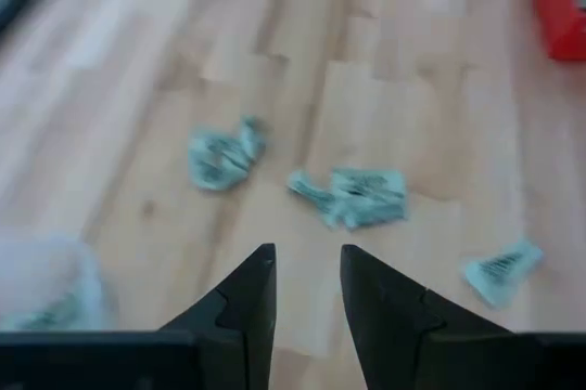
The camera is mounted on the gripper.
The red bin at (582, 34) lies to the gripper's right.
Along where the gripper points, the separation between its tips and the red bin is 10 in.
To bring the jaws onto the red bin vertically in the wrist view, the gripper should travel 3 in up.
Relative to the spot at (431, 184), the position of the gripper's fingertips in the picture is lower.
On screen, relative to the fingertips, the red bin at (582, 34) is higher.
